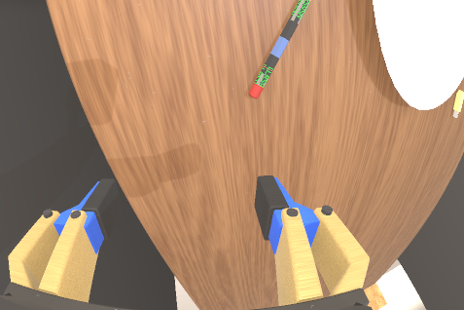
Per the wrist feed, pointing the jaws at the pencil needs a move up.
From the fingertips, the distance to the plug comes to 41.8 centimetres.
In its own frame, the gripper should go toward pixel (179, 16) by 0.6 centimetres to the left and 9.1 centimetres up.
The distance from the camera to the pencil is 13.7 centimetres.
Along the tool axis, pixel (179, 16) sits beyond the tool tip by 6.4 centimetres.
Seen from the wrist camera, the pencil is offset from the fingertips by 6.3 centimetres to the right.
